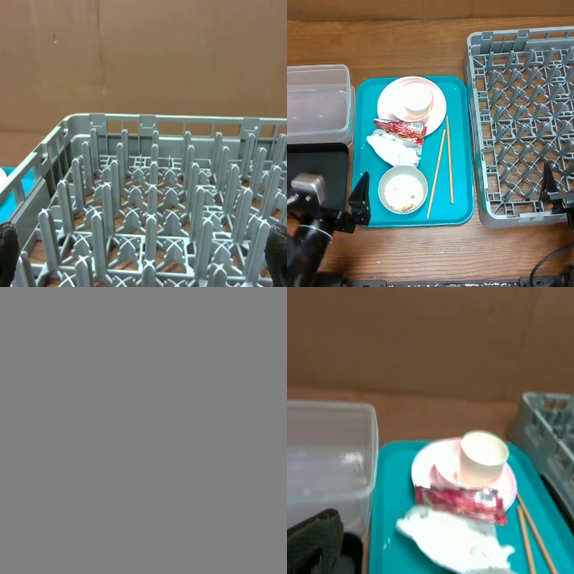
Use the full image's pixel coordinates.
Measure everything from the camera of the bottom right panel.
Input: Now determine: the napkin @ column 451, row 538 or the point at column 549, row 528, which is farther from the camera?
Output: the point at column 549, row 528
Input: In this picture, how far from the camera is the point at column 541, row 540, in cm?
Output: 38.7 cm
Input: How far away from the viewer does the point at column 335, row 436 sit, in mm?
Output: 466 mm
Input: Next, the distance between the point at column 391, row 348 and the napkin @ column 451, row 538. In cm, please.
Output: 42.9 cm
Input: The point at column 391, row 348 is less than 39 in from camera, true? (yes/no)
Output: yes
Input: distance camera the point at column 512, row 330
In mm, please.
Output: 592 mm
